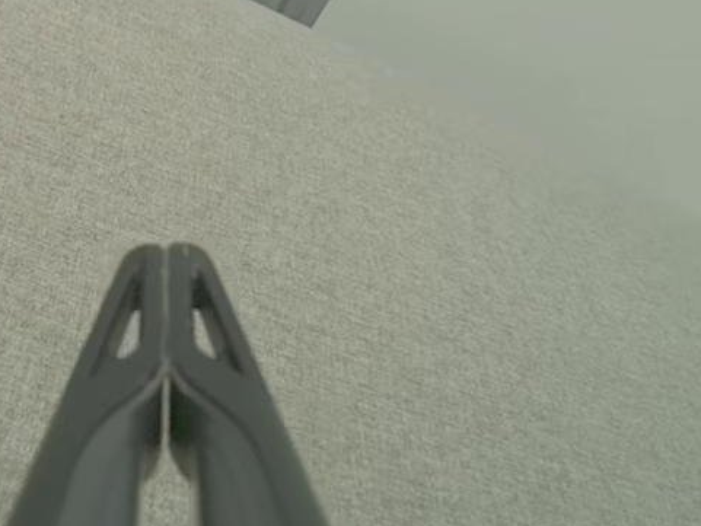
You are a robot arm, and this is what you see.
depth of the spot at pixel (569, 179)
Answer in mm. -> About 468 millimeters from the camera.
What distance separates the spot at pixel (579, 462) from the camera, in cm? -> That's 27.3 centimeters.
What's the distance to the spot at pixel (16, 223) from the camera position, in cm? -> Its depth is about 19.1 centimeters.
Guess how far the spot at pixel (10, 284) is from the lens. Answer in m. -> It's 0.178 meters away.
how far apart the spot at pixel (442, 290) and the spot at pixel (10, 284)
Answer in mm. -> Somewhere around 169 millimeters.
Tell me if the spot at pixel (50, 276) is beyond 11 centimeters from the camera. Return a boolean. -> true
